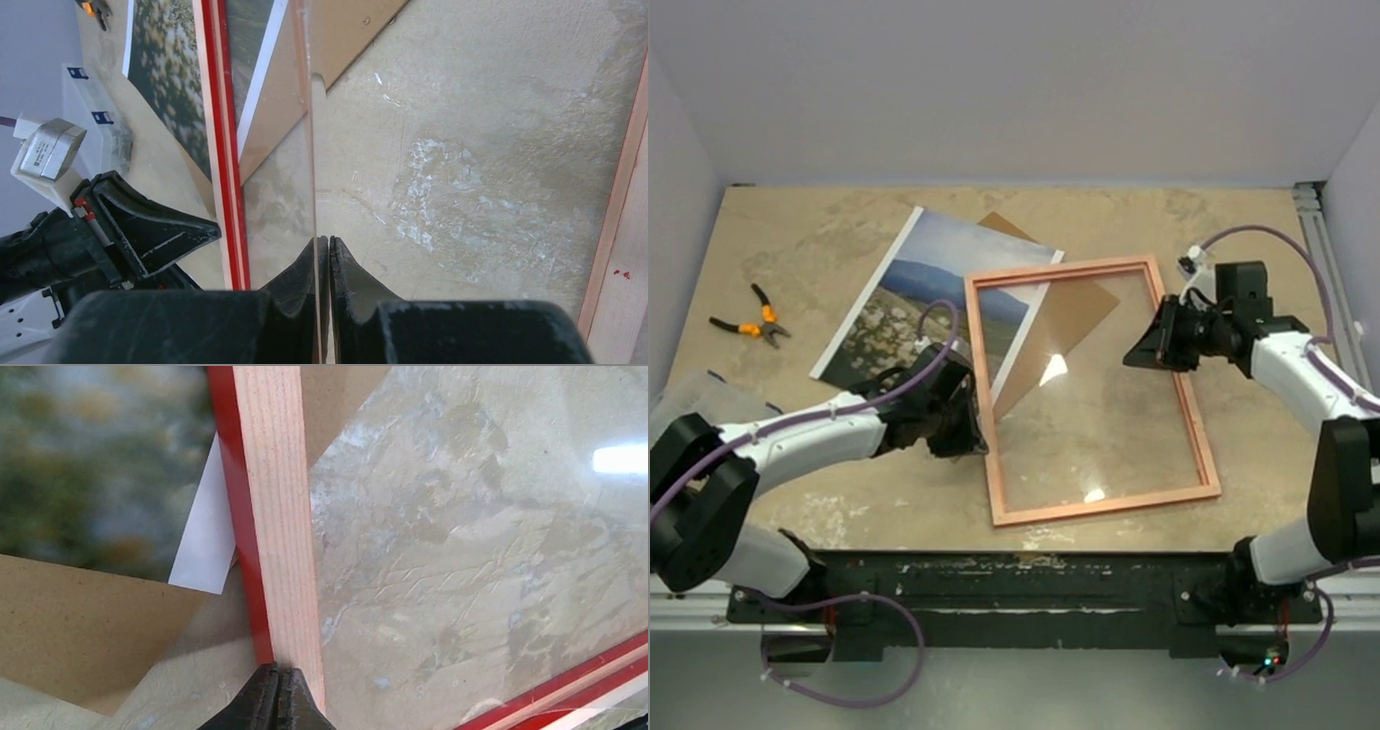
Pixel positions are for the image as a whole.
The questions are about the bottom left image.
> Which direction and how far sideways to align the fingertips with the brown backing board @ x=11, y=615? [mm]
Left 68 millimetres
